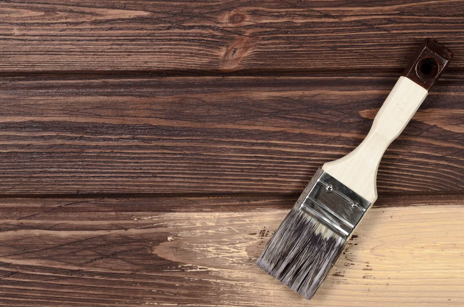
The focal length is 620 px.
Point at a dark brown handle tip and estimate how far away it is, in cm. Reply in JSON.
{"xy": [428, 63], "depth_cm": 49.7}
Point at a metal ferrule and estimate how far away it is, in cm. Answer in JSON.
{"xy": [333, 203], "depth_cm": 50.0}
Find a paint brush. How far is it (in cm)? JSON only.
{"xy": [347, 185], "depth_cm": 49.9}
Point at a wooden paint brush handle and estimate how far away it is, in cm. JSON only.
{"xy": [390, 120], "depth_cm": 49.3}
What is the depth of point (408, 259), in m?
0.537
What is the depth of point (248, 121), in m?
0.532
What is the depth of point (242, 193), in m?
0.544
